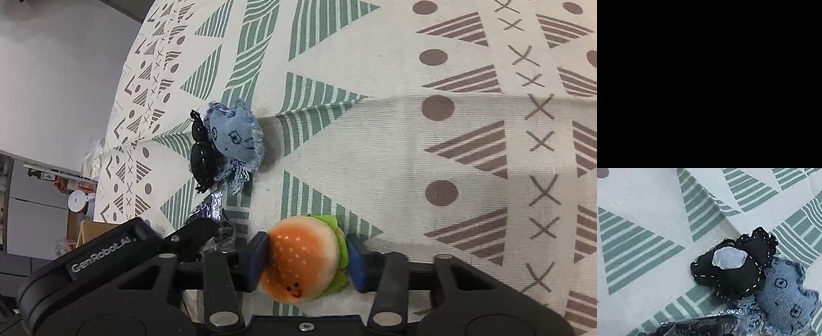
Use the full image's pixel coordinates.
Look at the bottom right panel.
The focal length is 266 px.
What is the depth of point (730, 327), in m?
0.151
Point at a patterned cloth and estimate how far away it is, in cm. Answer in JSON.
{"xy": [654, 189], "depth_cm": 22.4}
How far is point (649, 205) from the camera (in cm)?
21.9
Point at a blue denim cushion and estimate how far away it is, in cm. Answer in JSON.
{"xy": [787, 299], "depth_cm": 18.6}
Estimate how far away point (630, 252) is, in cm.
20.0
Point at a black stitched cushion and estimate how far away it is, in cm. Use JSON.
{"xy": [732, 265], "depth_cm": 18.9}
